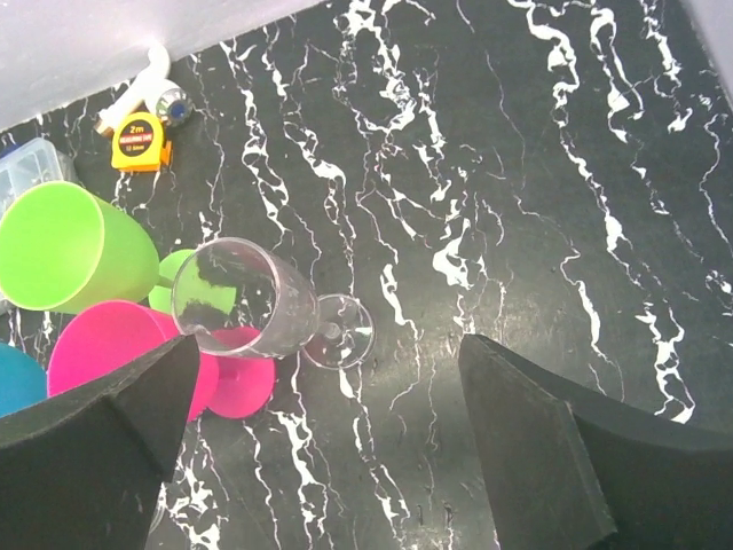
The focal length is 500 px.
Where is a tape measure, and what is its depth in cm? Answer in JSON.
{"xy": [139, 142], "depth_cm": 48.5}
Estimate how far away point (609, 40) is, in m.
0.411
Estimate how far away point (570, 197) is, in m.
0.396
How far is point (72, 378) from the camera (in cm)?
29.9
